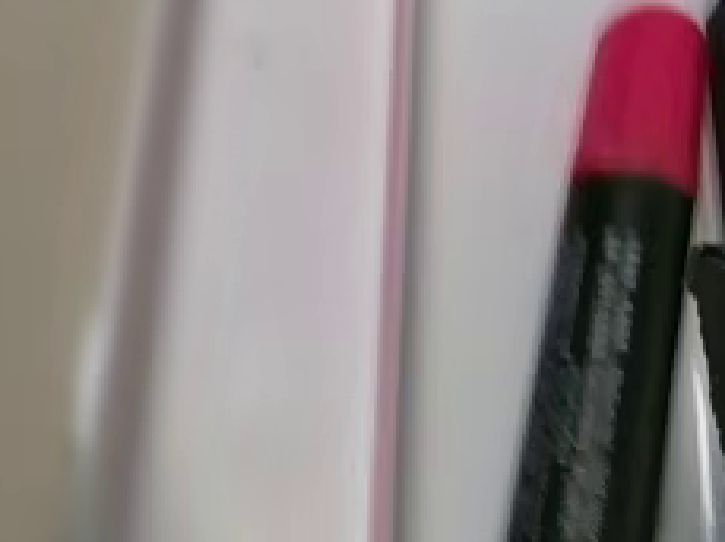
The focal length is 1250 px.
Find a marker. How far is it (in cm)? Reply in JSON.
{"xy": [587, 353], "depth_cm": 15.7}
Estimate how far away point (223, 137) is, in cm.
18.8
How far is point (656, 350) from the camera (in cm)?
15.7
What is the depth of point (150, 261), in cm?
17.8
